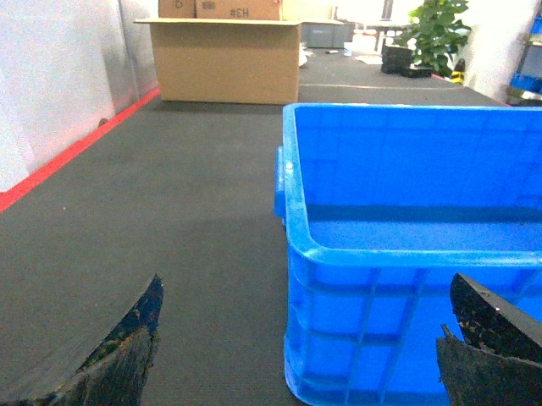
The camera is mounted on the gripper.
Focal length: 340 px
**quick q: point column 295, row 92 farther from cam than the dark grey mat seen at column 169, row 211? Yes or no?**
yes

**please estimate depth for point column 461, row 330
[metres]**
Point column 461, row 330 sits about 0.096 m away.

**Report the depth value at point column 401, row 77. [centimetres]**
I'd say 167.0 cm.

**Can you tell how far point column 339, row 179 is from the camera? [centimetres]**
That's 51.5 cm.

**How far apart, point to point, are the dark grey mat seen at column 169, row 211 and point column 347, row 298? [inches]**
~15.6 in

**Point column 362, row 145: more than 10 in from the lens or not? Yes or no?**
yes

